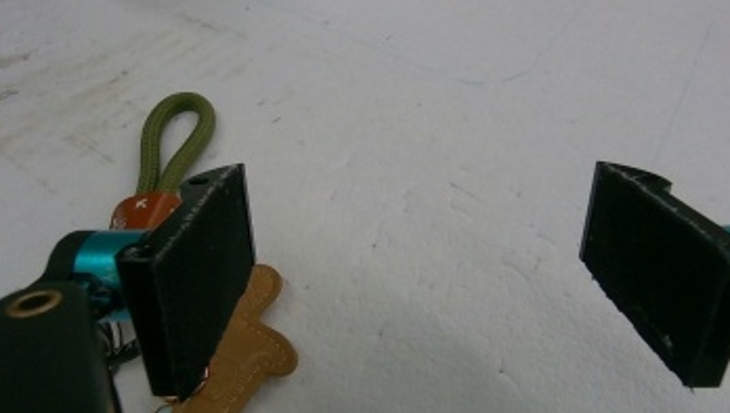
**Question:** Let me check the distance from the keychain located at x=244, y=370 to the point at x=636, y=227.
Options: 186mm | 104mm
**Answer:** 104mm

**Question:** How far does the camera sit from the point at x=242, y=342?
Options: 132mm | 84mm
**Answer:** 132mm

**Question:** What is the direct line distance between the point at x=175, y=101 and the point at x=242, y=342?
Options: 68mm | 21mm | 38mm | 123mm
**Answer:** 123mm

**Question:** What's the distance from my viewpoint to the keychain located at x=244, y=370?
Options: 58mm | 127mm
**Answer:** 127mm

**Question:** Is the point at x=305, y=183 out past 90mm from the camera?
Options: Yes | No
**Answer:** Yes

**Question:** How far are the point at x=13, y=227 and the point at x=286, y=319 from each other?
Options: 152mm | 106mm
**Answer:** 106mm

